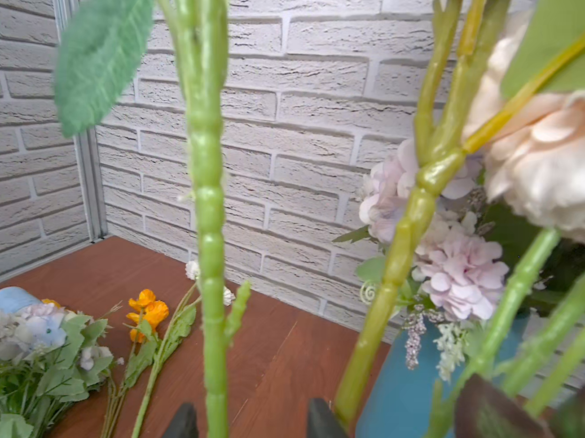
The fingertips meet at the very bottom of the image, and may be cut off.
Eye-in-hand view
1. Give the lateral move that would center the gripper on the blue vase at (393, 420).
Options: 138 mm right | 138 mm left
138 mm right
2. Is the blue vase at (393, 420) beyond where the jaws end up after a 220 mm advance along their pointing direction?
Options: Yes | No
No
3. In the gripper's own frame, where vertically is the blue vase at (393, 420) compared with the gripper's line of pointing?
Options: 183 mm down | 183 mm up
183 mm down
